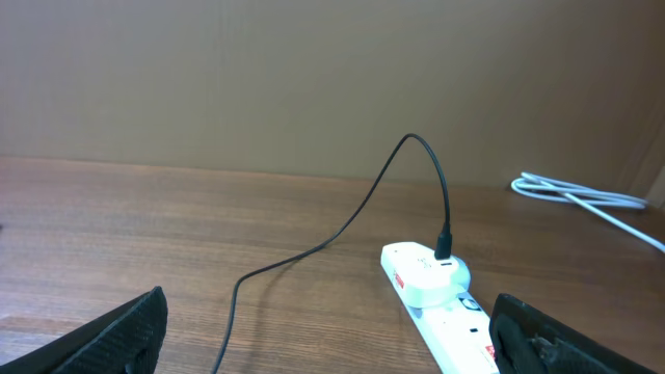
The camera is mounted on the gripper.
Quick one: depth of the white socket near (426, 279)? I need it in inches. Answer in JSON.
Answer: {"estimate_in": 12.0}
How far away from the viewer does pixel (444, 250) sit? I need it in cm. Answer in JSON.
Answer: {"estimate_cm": 33.6}
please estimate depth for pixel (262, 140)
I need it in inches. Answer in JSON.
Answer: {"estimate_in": 24.2}
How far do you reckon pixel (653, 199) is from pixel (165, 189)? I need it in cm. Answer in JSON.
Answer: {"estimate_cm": 83.6}
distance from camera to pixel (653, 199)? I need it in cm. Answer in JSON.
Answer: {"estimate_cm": 58.1}
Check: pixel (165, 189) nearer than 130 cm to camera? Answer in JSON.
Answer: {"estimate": true}
